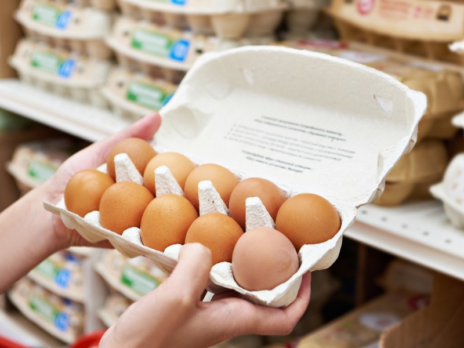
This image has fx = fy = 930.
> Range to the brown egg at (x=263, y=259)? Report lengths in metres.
0.592 metres
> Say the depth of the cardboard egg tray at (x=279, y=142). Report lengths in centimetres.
72.7 centimetres
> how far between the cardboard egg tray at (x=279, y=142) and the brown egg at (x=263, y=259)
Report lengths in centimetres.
15.7 centimetres
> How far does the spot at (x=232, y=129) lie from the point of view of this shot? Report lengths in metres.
0.756 metres
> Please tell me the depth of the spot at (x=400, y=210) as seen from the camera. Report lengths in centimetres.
82.8 centimetres
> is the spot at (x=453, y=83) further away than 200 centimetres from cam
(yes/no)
no
